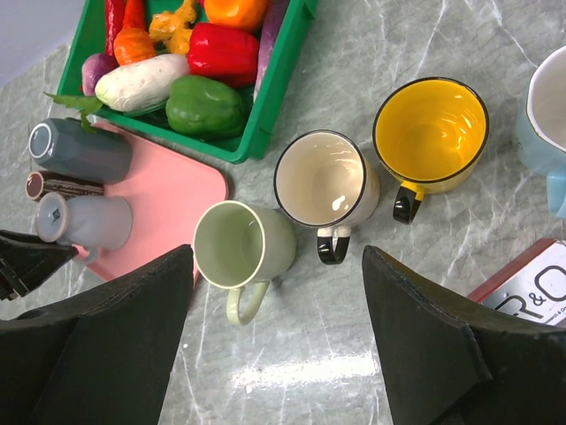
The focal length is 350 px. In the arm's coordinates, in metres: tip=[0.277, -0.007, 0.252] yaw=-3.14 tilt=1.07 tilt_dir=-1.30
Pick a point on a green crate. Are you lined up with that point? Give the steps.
Green crate: pixel (263, 108)
Spot straight below the gripper: (386, 255)
Offset right in the picture ≈ -0.115 m
Offset up in the picture ≈ 0.159 m
Picture right, in the arm's axes = (cos(yaw), sin(yaw)) = (cos(-3.14), sin(-3.14)) = (-1.000, -0.002)
Picture up, in the arm's axes = (-sin(yaw), cos(yaw)) = (0.002, -1.000)
Move = offset right × picture right + offset up × picture up = -0.115 × (-1.000, -0.002) + 0.159 × (0.002, -1.000) = (0.115, -0.159) m
Target = tip + move = (0.277, -0.007) + (0.115, -0.159) = (0.392, -0.166) m
Distance to move = √(0.115² + (-0.159)²) = 0.196 m
Lined up (within 0.02 m)? 0.196 ≥ 0.02, so no
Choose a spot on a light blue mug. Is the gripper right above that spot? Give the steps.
Light blue mug: pixel (539, 137)
Spot straight below the gripper: (386, 255)
Offset right in the picture ≈ 0.123 m
Offset up in the picture ≈ 0.077 m
Picture right, in the arm's axes = (cos(yaw), sin(yaw)) = (cos(-3.14), sin(-3.14)) = (-1.000, -0.002)
Picture up, in the arm's axes = (-sin(yaw), cos(yaw)) = (0.002, -1.000)
Move = offset right × picture right + offset up × picture up = 0.123 × (-1.000, -0.002) + 0.077 × (0.002, -1.000) = (-0.123, -0.077) m
Target = tip + move = (0.277, -0.007) + (-0.123, -0.077) = (0.154, -0.084) m
Distance to move = √((-0.123)² + (-0.077)²) = 0.145 m
Lined up (within 0.02 m)? 0.145 ≥ 0.02, so no
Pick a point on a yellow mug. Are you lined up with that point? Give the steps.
Yellow mug: pixel (431, 126)
Spot straight below the gripper: (386, 255)
Offset right in the picture ≈ 0.051 m
Offset up in the picture ≈ 0.129 m
Picture right, in the arm's axes = (cos(yaw), sin(yaw)) = (cos(-3.14), sin(-3.14)) = (-1.000, -0.002)
Picture up, in the arm's axes = (-sin(yaw), cos(yaw)) = (0.002, -1.000)
Move = offset right × picture right + offset up × picture up = 0.051 × (-1.000, -0.002) + 0.129 × (0.002, -1.000) = (-0.051, -0.129) m
Target = tip + move = (0.277, -0.007) + (-0.051, -0.129) = (0.226, -0.136) m
Distance to move = √((-0.051)² + (-0.129)²) = 0.139 m
Lined up (within 0.02 m)? 0.139 ≥ 0.02, so no
